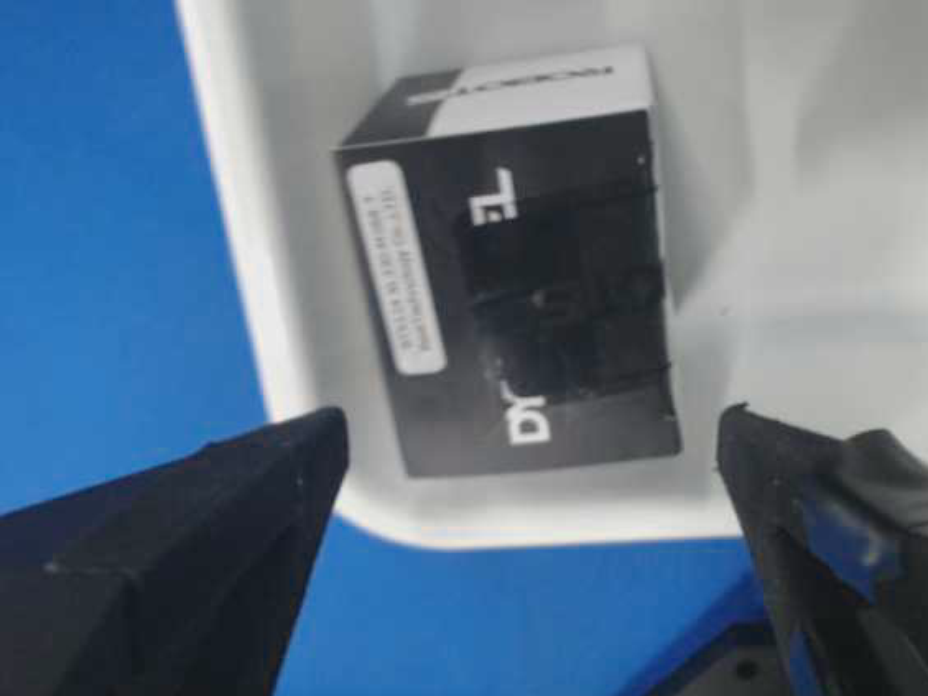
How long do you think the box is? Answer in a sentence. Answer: Tip to tip, the box measures about 7.4 cm.
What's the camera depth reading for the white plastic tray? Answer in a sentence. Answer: Along the camera's viewing axis, the white plastic tray is 21.1 cm out.
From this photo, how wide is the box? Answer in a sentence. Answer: The estimated width of the box is 4.5 cm.
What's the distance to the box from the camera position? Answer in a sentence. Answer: The box has a depth from the camera of 16.1 cm.
